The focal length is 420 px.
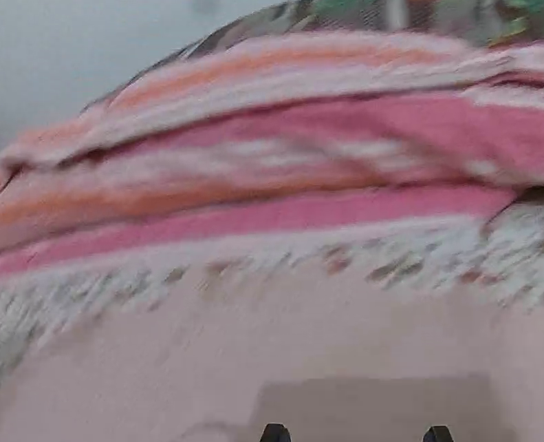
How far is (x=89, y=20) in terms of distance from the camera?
0.83 meters

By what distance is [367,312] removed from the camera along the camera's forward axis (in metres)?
0.27

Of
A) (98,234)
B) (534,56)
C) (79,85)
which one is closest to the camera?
(534,56)

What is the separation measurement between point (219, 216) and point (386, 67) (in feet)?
0.84

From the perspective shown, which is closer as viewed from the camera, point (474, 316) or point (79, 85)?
point (474, 316)

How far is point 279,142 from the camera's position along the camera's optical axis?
0.47 m

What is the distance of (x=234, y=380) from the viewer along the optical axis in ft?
0.79

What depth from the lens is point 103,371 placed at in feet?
0.95

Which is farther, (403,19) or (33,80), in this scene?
(33,80)

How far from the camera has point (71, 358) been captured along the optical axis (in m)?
0.32

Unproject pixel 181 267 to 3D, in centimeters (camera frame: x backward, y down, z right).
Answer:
(-46.2, 4.8, -10.0)

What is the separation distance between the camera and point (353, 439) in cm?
17.7

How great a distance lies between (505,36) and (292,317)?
1.510 ft

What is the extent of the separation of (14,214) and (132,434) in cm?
59.0

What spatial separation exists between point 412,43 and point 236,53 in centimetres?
21.9

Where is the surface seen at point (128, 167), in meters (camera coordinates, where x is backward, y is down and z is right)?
(-0.546, -0.078, -0.191)

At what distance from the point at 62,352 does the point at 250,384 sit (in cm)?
20.7

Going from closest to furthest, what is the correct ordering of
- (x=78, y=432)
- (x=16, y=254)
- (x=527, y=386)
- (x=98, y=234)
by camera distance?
(x=527, y=386)
(x=78, y=432)
(x=98, y=234)
(x=16, y=254)

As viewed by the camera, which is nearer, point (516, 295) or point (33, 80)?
point (516, 295)

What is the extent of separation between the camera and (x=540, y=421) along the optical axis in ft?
0.51

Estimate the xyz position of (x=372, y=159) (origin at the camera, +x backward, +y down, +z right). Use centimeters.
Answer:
(-43.9, -6.7, 10.3)

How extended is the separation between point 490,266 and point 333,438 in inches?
8.32

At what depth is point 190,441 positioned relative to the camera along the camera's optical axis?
20.1cm
